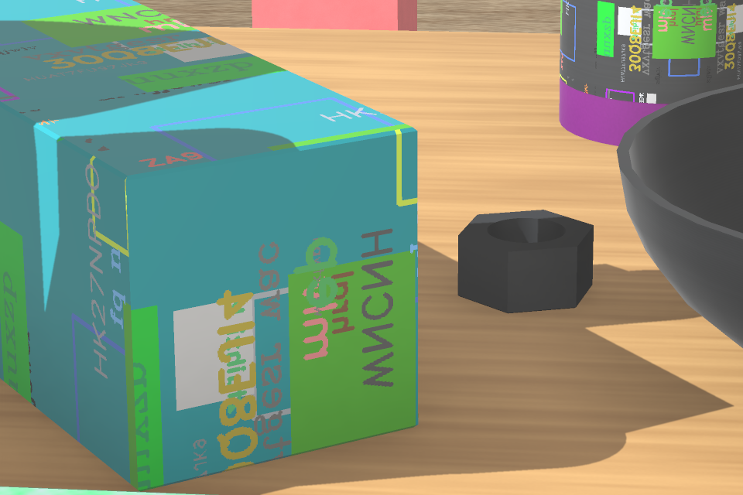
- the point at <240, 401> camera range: 571 mm
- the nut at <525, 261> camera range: 667 mm
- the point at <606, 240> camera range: 727 mm
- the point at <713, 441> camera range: 589 mm
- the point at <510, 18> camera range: 4656 mm
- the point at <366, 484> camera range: 568 mm
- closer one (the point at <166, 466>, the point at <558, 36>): the point at <166, 466>
